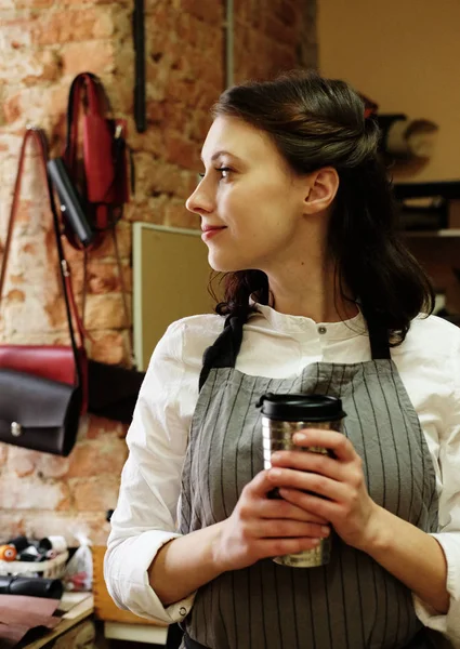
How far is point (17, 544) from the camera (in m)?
1.981
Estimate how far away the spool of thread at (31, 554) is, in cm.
193.7
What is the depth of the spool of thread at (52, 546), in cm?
198.6
